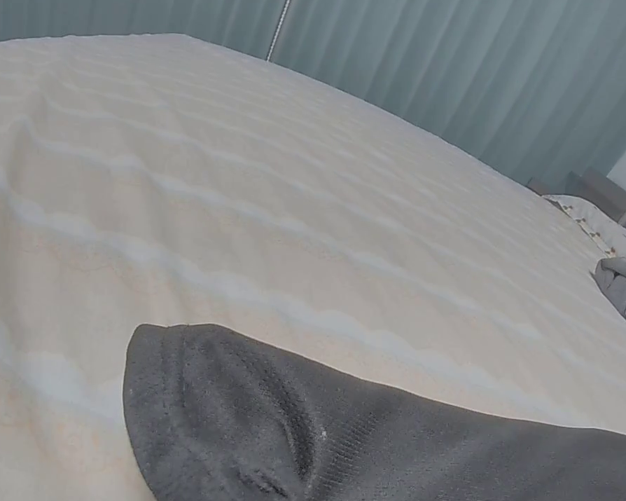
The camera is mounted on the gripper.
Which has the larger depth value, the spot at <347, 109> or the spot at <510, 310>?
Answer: the spot at <347, 109>
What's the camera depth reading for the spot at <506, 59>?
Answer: roughly 1.382 m
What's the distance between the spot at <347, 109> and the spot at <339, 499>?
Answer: roughly 0.819 m
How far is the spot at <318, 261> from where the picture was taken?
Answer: roughly 0.213 m
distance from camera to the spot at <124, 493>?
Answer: roughly 0.075 m
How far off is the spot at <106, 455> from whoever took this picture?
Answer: roughly 0.081 m
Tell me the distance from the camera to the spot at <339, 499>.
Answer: roughly 0.091 m
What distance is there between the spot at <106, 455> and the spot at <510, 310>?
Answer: roughly 0.303 m
